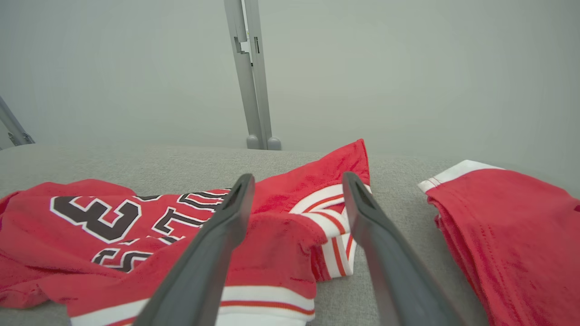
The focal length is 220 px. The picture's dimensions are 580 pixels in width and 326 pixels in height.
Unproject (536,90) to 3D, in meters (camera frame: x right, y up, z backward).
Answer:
(0.534, 0.157, -0.455)

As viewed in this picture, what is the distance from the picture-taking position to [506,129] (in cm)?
51.2

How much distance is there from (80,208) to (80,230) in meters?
0.02

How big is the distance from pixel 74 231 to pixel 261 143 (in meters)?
0.52

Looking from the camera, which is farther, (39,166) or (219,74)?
(219,74)

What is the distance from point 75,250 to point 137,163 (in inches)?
6.84

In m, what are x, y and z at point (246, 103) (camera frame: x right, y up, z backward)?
(-0.118, 0.165, -0.626)

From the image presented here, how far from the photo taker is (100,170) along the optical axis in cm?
32.2

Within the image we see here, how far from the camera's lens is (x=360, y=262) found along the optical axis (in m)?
0.18

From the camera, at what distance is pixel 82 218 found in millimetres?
199

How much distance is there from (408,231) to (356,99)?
40.8 cm

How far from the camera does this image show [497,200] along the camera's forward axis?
156 mm

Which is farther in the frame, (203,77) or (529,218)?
(203,77)

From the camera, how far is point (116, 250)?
17.8 centimetres

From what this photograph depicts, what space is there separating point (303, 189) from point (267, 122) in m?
0.45

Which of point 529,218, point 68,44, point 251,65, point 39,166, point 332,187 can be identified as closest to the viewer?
point 529,218

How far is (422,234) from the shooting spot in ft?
0.67

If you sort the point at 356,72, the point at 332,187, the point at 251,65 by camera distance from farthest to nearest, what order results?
the point at 251,65
the point at 356,72
the point at 332,187

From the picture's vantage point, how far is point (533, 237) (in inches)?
5.13

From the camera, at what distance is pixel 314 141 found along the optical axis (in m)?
0.64

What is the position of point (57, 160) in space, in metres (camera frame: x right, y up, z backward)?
(-0.387, 0.004, -0.358)

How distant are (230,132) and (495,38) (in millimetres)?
665

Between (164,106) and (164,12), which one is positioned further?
(164,106)
